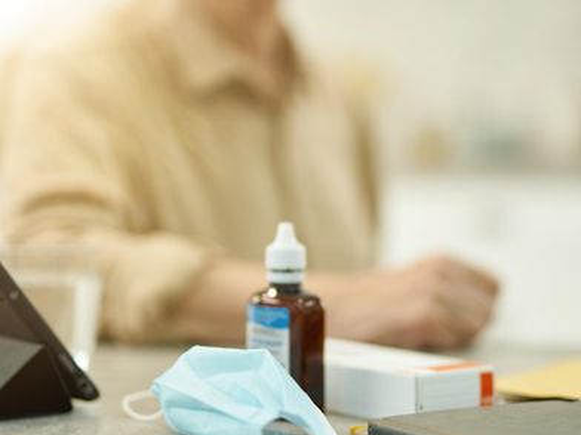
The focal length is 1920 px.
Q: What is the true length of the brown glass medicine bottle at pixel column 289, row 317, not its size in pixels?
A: approximately 10.3 cm
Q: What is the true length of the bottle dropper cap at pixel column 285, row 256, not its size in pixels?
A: approximately 3.3 cm
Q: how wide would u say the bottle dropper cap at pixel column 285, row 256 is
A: approximately 2.1 cm
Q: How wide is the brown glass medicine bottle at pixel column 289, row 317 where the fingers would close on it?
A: approximately 4.3 cm
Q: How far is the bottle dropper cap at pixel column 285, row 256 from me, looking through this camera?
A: approximately 105.2 cm
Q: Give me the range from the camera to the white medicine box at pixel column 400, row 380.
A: approximately 104.9 cm
